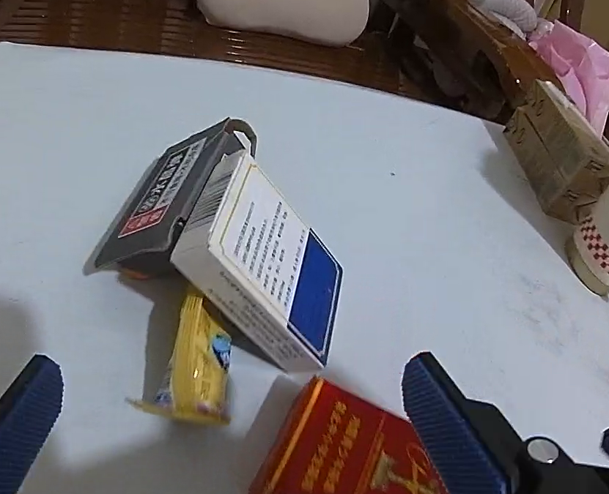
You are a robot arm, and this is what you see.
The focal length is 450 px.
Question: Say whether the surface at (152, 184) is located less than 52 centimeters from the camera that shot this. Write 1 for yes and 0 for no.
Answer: 1

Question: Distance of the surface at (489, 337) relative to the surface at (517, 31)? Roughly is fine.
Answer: 128 centimeters.

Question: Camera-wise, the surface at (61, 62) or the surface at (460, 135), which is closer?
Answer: The surface at (61, 62).

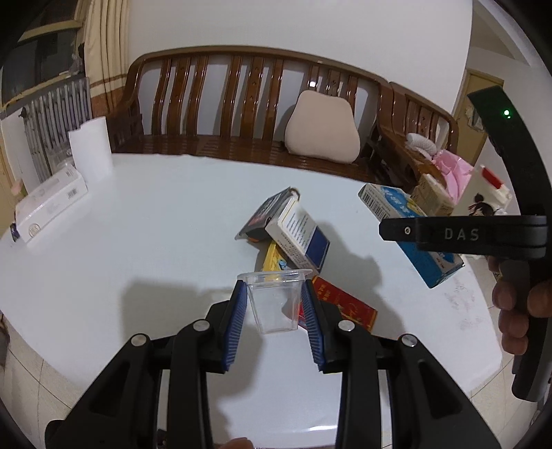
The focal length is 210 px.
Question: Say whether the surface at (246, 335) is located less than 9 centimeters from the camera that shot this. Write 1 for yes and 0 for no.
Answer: 0

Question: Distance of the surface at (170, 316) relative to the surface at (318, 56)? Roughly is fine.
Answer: 140 centimeters.

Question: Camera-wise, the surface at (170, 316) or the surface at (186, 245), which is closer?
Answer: The surface at (170, 316).

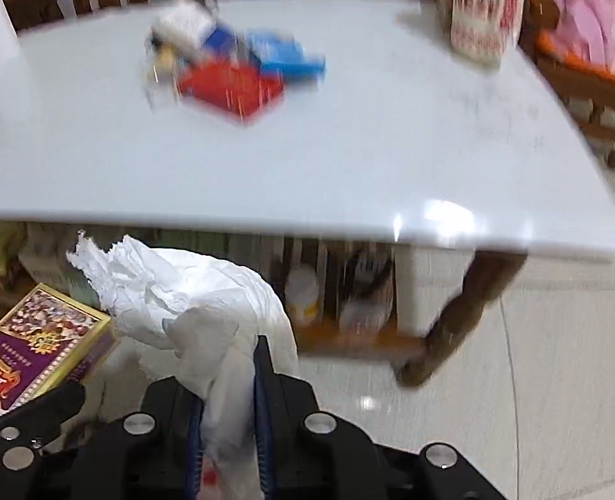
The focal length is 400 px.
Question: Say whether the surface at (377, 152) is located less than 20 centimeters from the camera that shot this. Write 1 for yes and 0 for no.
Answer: 0

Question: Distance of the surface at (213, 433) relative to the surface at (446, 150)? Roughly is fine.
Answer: 29 centimeters.

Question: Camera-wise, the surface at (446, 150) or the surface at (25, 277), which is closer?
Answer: The surface at (446, 150).

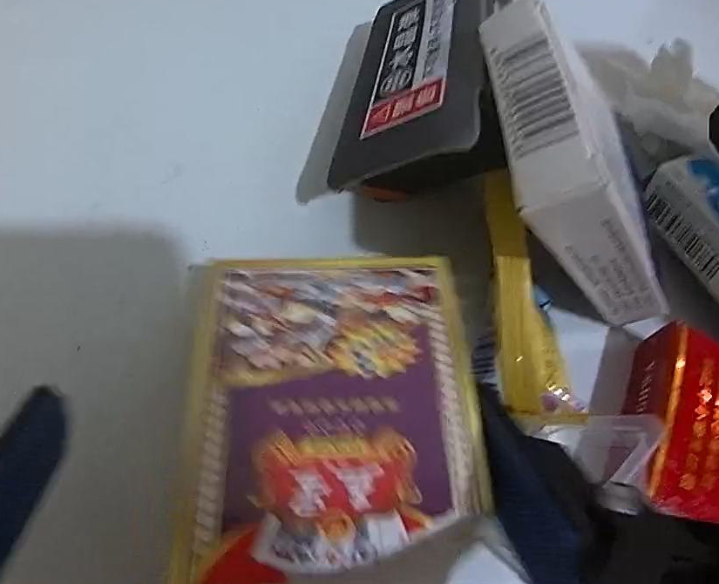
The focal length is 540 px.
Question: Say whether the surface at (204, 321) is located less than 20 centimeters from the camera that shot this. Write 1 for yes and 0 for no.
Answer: 1

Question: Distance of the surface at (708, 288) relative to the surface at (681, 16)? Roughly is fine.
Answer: 24 centimeters.

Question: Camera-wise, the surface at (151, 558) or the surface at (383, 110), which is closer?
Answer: The surface at (151, 558).

